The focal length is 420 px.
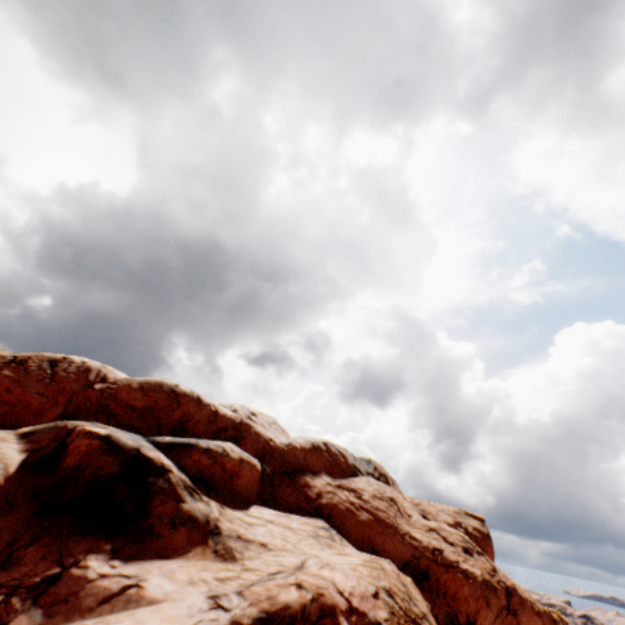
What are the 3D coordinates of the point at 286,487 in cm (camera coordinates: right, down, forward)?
(-166, 1202, 2852)

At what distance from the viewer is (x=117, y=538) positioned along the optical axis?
1790 cm

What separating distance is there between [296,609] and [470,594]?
16645 mm

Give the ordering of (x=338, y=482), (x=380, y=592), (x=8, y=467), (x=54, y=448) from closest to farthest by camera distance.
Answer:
1. (x=380, y=592)
2. (x=8, y=467)
3. (x=54, y=448)
4. (x=338, y=482)

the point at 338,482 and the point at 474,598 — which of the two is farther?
the point at 338,482

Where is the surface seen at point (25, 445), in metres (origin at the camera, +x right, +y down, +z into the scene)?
(-13.63, 6.50, 21.36)

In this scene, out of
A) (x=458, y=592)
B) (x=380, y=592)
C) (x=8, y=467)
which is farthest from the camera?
(x=458, y=592)

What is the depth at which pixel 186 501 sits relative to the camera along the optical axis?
66.6ft

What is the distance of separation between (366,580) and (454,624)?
39.9 feet

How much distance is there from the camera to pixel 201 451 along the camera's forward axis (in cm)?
2437

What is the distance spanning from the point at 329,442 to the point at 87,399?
701 inches

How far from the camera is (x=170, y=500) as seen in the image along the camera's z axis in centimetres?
1992

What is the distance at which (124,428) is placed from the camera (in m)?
26.8

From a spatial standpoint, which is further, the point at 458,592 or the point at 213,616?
the point at 458,592

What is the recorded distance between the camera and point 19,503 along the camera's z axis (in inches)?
722

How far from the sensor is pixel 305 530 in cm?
2376

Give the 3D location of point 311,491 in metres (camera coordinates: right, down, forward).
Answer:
(0.03, 12.48, 28.80)

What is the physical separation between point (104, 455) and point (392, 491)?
21.7 meters

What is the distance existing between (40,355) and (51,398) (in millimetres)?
3576

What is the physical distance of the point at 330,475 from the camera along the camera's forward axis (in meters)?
31.8

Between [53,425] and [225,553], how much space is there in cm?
1127

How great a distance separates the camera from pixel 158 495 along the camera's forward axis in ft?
65.5

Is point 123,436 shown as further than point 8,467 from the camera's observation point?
Yes
